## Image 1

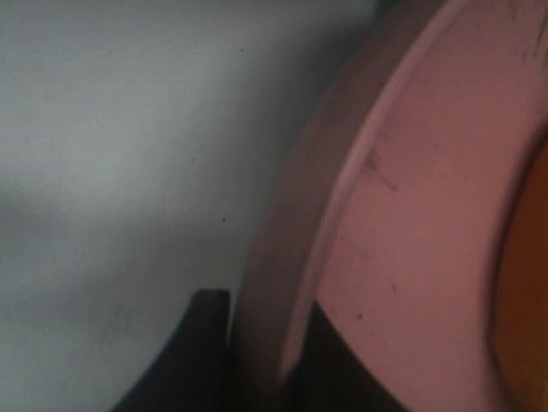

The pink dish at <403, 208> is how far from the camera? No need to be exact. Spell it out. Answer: Five inches
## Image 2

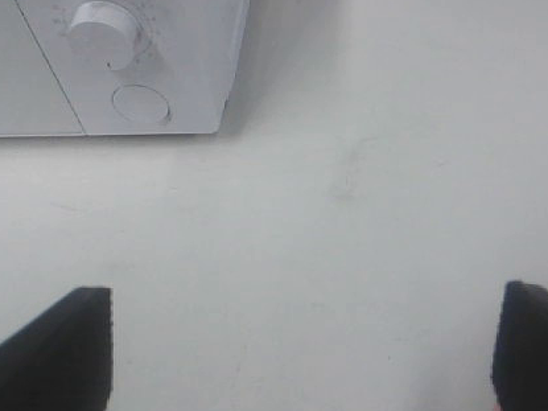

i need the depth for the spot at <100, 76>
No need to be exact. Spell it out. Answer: Sixteen inches
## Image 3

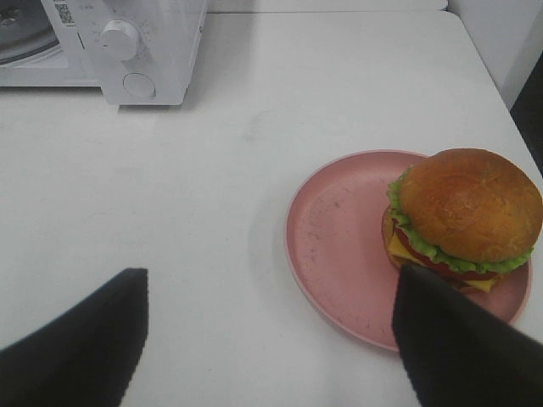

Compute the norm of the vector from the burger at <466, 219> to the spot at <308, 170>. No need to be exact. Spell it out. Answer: Eight inches
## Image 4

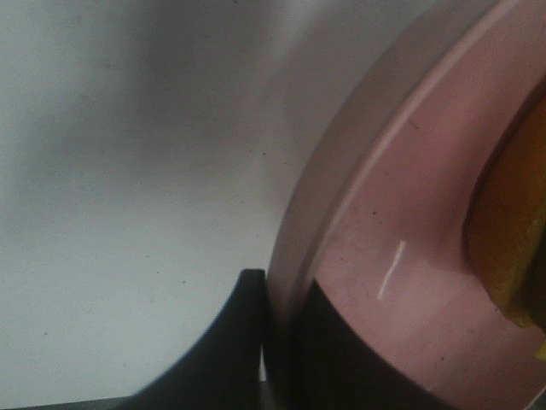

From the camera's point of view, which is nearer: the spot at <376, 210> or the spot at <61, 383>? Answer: The spot at <376, 210>
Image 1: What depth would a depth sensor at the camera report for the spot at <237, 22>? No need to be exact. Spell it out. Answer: Seven inches
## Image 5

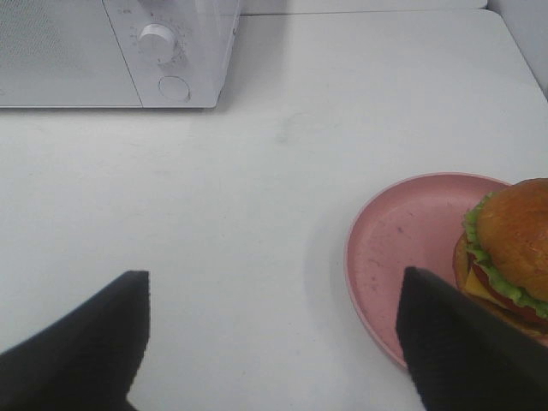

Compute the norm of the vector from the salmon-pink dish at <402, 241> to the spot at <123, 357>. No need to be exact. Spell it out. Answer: Thirteen inches
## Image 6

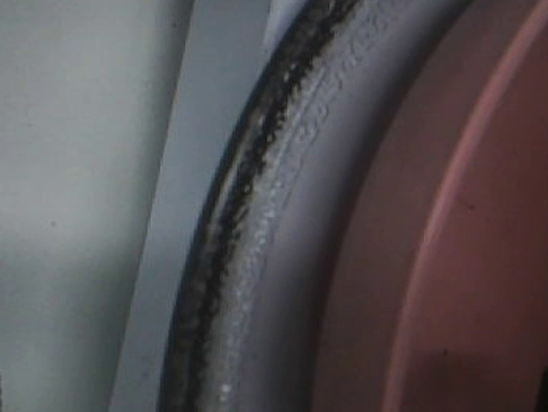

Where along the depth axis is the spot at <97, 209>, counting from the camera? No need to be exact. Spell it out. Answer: Seven inches
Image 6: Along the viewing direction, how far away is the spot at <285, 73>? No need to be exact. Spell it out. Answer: Five inches
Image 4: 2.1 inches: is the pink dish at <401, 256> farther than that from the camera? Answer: Yes
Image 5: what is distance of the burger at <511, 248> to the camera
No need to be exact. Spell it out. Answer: Twelve inches
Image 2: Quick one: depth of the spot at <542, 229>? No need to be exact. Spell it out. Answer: Fifteen inches
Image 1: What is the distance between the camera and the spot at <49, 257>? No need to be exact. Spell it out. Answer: Seven inches
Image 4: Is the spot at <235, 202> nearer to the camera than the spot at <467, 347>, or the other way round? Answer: The spot at <467, 347>
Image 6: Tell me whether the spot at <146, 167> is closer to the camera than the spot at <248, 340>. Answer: No
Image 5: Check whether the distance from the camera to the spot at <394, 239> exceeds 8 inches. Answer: Yes
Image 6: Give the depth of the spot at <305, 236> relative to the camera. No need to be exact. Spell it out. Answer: Five inches
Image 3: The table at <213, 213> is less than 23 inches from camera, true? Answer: Yes
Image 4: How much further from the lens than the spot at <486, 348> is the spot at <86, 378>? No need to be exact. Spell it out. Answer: Two inches
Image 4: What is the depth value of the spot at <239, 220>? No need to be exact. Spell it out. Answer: Eight inches
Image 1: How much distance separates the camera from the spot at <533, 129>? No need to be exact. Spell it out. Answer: Six inches
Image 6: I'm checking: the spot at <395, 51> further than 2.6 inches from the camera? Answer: Yes
